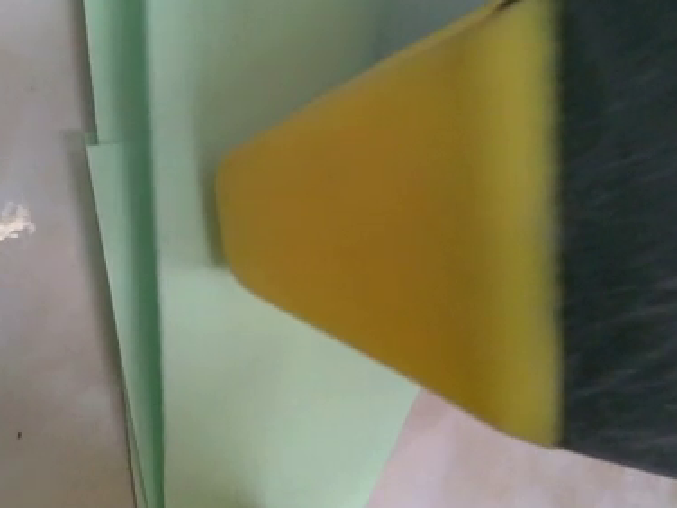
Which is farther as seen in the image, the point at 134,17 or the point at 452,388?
the point at 134,17

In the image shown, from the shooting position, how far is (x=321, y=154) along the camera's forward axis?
0.228ft

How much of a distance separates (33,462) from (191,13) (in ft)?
0.184

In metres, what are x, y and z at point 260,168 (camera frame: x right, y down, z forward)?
(-0.009, -0.009, 0.077)

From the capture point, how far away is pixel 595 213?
2.04 inches

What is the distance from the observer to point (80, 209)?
0.077 meters

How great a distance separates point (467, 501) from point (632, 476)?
0.231 feet

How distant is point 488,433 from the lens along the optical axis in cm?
13.3

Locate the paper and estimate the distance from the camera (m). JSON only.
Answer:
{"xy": [283, 87], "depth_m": 0.098}

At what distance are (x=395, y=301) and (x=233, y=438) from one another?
37 millimetres

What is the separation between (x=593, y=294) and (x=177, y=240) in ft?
0.164

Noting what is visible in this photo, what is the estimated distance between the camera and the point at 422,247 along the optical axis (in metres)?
0.061

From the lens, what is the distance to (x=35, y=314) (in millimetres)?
73

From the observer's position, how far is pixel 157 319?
0.083 meters

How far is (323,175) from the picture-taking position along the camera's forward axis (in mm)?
70

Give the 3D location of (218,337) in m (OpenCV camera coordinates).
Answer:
(-0.015, 0.011, 0.089)
